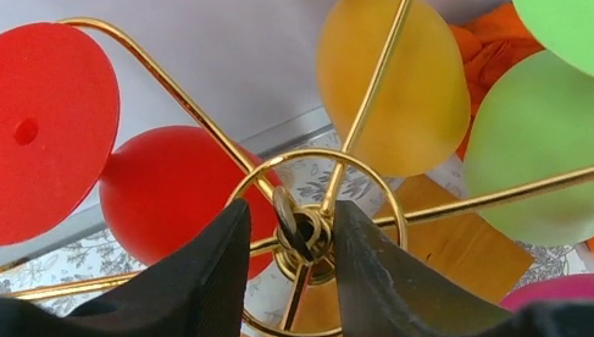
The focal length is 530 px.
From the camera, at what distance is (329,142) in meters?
0.514

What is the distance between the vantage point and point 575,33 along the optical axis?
138 millimetres

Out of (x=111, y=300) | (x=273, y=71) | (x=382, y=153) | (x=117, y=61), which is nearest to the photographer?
(x=111, y=300)

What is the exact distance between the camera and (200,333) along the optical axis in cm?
7.8

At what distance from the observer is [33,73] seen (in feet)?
0.547

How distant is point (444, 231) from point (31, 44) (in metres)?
0.359

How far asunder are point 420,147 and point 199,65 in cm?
19.7

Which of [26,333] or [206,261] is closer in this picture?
[26,333]

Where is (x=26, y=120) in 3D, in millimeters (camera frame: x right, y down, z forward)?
(-85, -15, 163)

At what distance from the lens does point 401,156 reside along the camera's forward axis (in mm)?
294

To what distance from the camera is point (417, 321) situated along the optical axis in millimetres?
68

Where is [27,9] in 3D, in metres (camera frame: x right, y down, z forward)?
(-0.157, -0.093, 0.301)

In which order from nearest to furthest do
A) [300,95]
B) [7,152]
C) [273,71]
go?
[7,152], [273,71], [300,95]

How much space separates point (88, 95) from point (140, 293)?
0.313ft

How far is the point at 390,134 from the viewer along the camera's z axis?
0.279m

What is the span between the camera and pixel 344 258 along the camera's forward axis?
0.120 meters

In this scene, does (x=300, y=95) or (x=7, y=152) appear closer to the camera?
(x=7, y=152)

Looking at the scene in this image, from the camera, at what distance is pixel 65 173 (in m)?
0.155

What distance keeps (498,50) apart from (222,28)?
233mm

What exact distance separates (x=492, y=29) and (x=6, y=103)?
0.387 m

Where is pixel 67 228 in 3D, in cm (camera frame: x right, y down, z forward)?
(-23.9, 6.3, 55.0)

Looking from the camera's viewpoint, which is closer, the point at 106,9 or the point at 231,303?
the point at 231,303

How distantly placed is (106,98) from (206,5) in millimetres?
213
